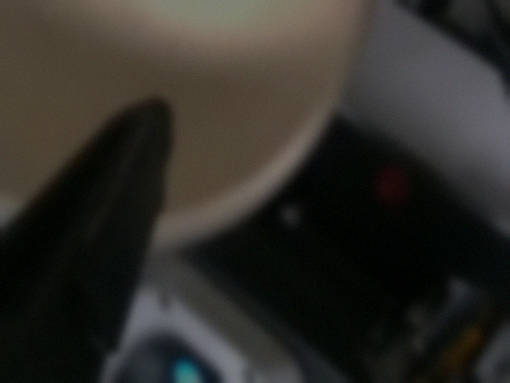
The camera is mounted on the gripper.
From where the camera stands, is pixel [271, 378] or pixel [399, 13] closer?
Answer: pixel [271, 378]
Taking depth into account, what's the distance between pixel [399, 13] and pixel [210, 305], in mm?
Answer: 257
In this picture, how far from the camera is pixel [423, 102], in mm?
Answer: 481
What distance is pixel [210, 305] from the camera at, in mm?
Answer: 369
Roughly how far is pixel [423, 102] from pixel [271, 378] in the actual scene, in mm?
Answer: 239
